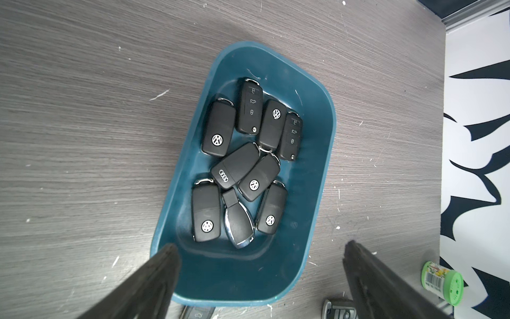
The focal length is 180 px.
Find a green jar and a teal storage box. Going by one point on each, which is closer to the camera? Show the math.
Green jar: pixel (441, 284), depth ≈ 40.9 cm
Teal storage box: pixel (317, 166), depth ≈ 23.4 cm
Depths: 23.4 < 40.9
Answer: teal storage box
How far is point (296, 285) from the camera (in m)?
0.29
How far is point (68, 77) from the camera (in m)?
0.17
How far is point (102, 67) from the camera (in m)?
0.18
